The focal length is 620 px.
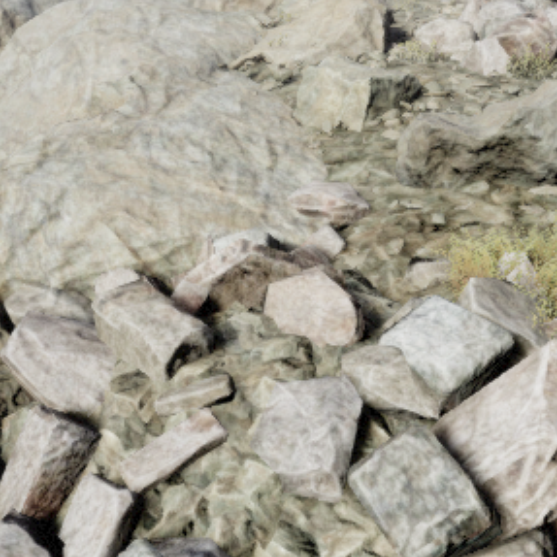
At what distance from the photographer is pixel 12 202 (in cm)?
418

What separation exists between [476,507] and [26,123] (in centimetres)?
626

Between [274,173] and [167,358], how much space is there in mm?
2312

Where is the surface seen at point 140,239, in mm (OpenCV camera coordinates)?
(-894, -233, 3969)

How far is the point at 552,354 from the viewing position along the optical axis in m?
2.39

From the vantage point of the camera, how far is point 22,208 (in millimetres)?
4136

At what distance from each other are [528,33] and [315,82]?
193cm

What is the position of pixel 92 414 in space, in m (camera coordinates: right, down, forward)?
(-0.93, 0.68, 2.93)

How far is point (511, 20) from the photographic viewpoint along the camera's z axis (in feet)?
21.1

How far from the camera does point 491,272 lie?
3.34m

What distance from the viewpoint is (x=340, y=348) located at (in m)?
3.07

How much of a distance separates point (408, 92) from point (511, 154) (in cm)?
170

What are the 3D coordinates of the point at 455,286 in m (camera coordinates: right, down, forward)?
(0.90, 0.08, 3.57)

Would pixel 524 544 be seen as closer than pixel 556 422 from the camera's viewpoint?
Yes

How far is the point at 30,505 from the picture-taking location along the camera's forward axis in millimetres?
2503

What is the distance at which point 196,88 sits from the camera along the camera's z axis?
21.4 ft

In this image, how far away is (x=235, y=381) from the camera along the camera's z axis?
9.48ft

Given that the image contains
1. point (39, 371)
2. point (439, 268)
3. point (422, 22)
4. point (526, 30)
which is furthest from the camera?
point (422, 22)

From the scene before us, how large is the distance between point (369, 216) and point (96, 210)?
1816mm

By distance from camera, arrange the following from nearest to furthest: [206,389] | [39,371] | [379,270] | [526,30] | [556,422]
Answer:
[556,422] < [206,389] < [39,371] < [379,270] < [526,30]

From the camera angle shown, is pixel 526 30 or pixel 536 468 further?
pixel 526 30

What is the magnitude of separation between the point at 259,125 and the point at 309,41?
1.99 meters

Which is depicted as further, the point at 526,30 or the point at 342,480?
the point at 526,30
